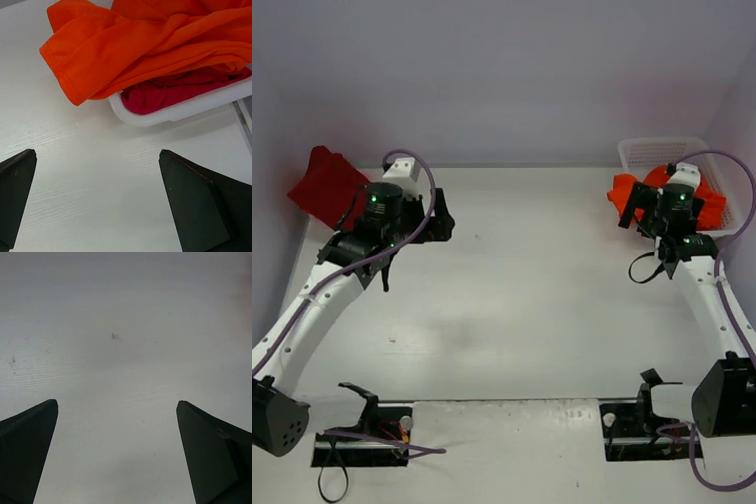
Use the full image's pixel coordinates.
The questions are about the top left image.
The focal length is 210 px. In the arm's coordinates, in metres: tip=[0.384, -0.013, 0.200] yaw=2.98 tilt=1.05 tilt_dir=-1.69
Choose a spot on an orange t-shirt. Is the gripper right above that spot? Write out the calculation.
Orange t-shirt: at (140, 42)
Spot straight below the gripper: (108, 161)
Gap right in the picture: about 0.046 m
Gap up in the picture: about 0.135 m
Picture right, in the arm's axes = (cos(yaw), sin(yaw)) = (cos(2.98), sin(2.98)) = (-0.987, 0.161)
Picture up, in the arm's axes = (-sin(yaw), cos(yaw)) = (-0.161, -0.987)
Move = gap right * picture right + gap up * picture up = 0.046 * (-0.987, 0.161) + 0.135 * (-0.161, -0.987) = (-0.067, -0.126) m
Goal = tip + move = (0.384, -0.013) + (-0.067, -0.126) = (0.317, -0.139) m
Distance to move = sqrt((-0.067)^2 + (-0.126)^2) = 0.143 m
Lined up (within 0.02 m)? 0.143 >= 0.02, so no
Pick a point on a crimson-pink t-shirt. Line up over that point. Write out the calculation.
Crimson-pink t-shirt: at (177, 89)
Spot straight below the gripper: (108, 161)
Gap right in the picture: about 0.099 m
Gap up in the picture: about 0.093 m
Picture right, in the arm's axes = (cos(yaw), sin(yaw)) = (cos(2.98), sin(2.98)) = (-0.987, 0.161)
Picture up, in the arm's axes = (-sin(yaw), cos(yaw)) = (-0.161, -0.987)
Move = gap right * picture right + gap up * picture up = 0.099 * (-0.987, 0.161) + 0.093 * (-0.161, -0.987) = (-0.113, -0.076) m
Goal = tip + move = (0.384, -0.013) + (-0.113, -0.076) = (0.271, -0.089) m
Distance to move = sqrt((-0.113)^2 + (-0.076)^2) = 0.136 m
Already lined up (within 0.02 m)? 0.136 >= 0.02, so no
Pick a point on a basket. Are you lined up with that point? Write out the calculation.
Basket: at (182, 107)
Spot straight below the gripper: (108, 161)
Gap right in the picture: about 0.094 m
Gap up in the picture: about 0.061 m
Picture right, in the arm's axes = (cos(yaw), sin(yaw)) = (cos(2.98), sin(2.98)) = (-0.987, 0.161)
Picture up, in the arm's axes = (-sin(yaw), cos(yaw)) = (-0.161, -0.987)
Move = gap right * picture right + gap up * picture up = 0.094 * (-0.987, 0.161) + 0.061 * (-0.161, -0.987) = (-0.103, -0.045) m
Goal = tip + move = (0.384, -0.013) + (-0.103, -0.045) = (0.281, -0.058) m
Distance to move = sqrt((-0.103)^2 + (-0.045)^2) = 0.112 m
Lined up (within 0.02 m)? 0.112 >= 0.02, so no
